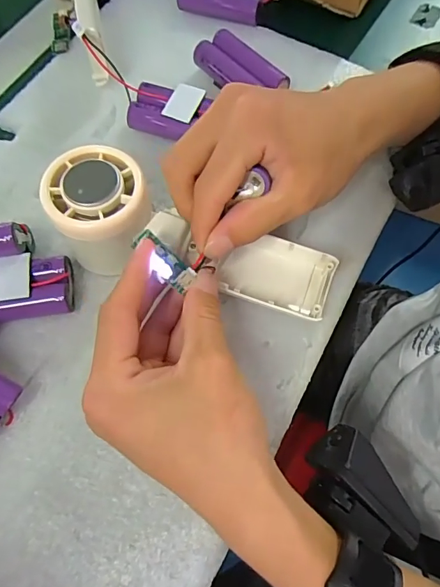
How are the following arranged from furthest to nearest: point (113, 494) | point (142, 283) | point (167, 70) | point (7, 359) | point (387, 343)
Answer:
point (387, 343), point (167, 70), point (7, 359), point (113, 494), point (142, 283)

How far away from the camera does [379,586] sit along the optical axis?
177 millimetres

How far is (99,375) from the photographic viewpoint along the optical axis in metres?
0.18

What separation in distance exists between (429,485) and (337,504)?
6.62 inches

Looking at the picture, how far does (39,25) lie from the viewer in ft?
1.26

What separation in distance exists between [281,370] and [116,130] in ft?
0.69

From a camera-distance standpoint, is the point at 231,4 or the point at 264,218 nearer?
the point at 264,218

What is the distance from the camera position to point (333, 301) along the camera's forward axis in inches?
10.09

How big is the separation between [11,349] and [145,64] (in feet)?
0.78

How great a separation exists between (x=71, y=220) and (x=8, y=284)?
0.191 ft

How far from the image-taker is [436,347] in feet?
1.16

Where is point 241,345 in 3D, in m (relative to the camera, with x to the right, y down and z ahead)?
(0.012, 0.031, 0.246)

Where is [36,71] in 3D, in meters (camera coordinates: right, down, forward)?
(-0.142, -0.172, 0.349)

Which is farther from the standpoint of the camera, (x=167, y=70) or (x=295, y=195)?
(x=167, y=70)

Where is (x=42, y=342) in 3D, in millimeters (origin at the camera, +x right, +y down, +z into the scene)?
(-105, 29, 254)

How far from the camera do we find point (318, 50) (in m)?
0.35

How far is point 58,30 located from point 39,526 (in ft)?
1.16

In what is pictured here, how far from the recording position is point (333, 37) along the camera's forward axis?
13.96 inches

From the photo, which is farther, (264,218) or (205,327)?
(264,218)

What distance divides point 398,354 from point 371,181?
0.16m

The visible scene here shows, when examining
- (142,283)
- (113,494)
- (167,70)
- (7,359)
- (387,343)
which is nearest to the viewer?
(142,283)

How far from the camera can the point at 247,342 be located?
0.811 feet

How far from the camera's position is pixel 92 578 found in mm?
202
